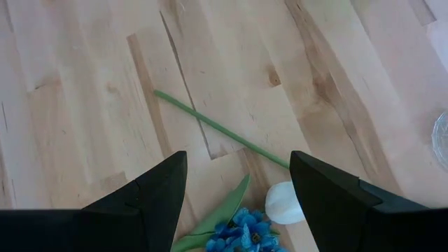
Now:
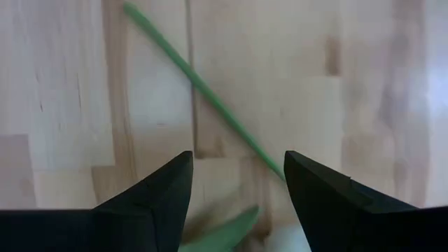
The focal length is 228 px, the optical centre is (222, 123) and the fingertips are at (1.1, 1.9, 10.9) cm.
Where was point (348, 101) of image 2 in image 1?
[291, 96]
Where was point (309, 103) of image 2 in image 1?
[266, 105]
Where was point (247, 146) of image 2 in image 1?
[239, 143]
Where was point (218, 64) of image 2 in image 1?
[208, 102]
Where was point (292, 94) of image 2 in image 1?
[254, 104]
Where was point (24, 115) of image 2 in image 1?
[121, 161]
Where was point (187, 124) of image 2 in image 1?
[201, 141]
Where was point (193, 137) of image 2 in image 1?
[207, 148]
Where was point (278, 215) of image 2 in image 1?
[273, 180]
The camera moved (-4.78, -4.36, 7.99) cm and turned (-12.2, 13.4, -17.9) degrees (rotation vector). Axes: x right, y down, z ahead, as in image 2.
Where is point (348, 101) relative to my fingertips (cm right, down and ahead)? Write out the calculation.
In image 1: (291, 96)
Lens distortion: small
Corrected for the turn = (291, 96) rotated by (12.2, -13.4, 17.9) degrees = (250, 62)
Disparity in x = 250 - 348 = -98 px
Pixels from centre = 250 - 222 = 28 px
Depth = (focal length * move right - pixels from centre * move ahead) / disparity = (228 * (-4.78) - 28 * 7.99) / (-98) = (-1089.84 - 223.72) / (-98) = -1313.56 / (-98) = 13.4 cm
Right of the camera = (x - centre x) * depth / focal length = (348 - 222) * 13.4 / 228 = 7.4 cm
Down from the camera = (y - centre y) * depth / focal length = (101 - 123) * 13.4 / 228 = -1.3 cm
Offset = (right, down, depth) - fingertips = (7.4, -1.3, 13.4) - (1.1, 1.9, 10.9) = (6.3, -3.2, 2.5) cm
Between the fingers? no
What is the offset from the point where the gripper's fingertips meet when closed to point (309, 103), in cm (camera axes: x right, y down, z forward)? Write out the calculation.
In image 1: (266, 105)
Lens distortion: small
Corrected for the turn = (266, 105) rotated by (12.2, -13.4, 17.9) degrees = (224, 63)
Disparity in x = 224 - 309 = -85 px
Pixels from centre = 224 - 222 = 2 px
Depth = (focal length * move right - pixels from centre * move ahead) / disparity = (228 * (-4.78) - 2 * 7.99) / (-85) = (-1089.84 - 15.98) / (-85) = -1105.82 / (-85) = 13.0 cm
Right of the camera = (x - centre x) * depth / focal length = (309 - 222) * 13.0 / 228 = 5.0 cm
Down from the camera = (y - centre y) * depth / focal length = (103 - 123) * 13.0 / 228 = -1.1 cm
Offset = (right, down, depth) - fingertips = (5.0, -1.1, 13.0) - (1.1, 1.9, 10.9) = (3.9, -3.0, 2.1) cm
Between the fingers? no
